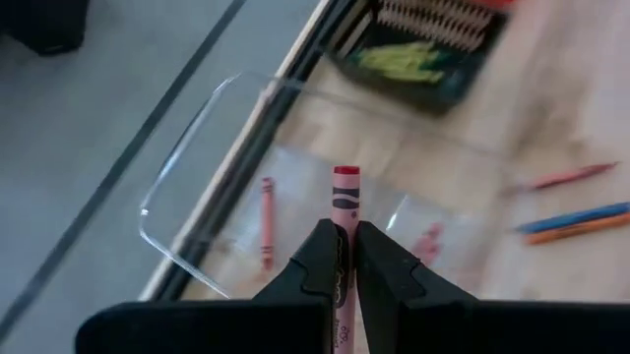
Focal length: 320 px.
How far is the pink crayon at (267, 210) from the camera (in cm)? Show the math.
True size: about 9.1 cm
Endpoints: (267, 269), (268, 178)
Apparent size = sqrt((268 - 267)^2 + (269 - 178)^2) = 91 px
Depth = focal length * true size / apparent size = 320 * 9.1 / 91 = 32.0 cm
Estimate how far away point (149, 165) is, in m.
1.440
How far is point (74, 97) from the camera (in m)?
1.687
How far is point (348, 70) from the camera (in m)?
0.329
